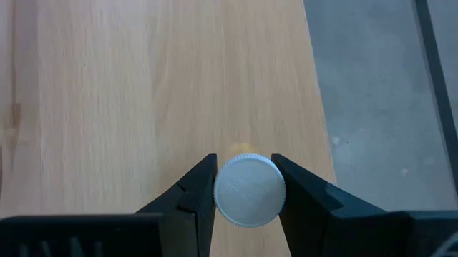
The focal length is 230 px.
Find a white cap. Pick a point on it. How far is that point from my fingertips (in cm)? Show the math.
Where the fingertips would meet: at (250, 165), depth ≈ 10.9 cm
White cap: at (250, 188), depth ≈ 8.1 cm
Forward = object depth - fingertip depth = 8.1 - 10.9 = -2.8 cm
Right of the fingertips ≈ -0.3 cm
Down from the fingertips ≈ 0.3 cm
Distance = √(forward² + right² + down²) = √((-2.8)² + (-0.3)² + 0.3²) = 2.8 cm
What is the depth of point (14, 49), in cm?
30.4
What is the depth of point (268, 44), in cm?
17.2
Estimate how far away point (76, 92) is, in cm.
16.0
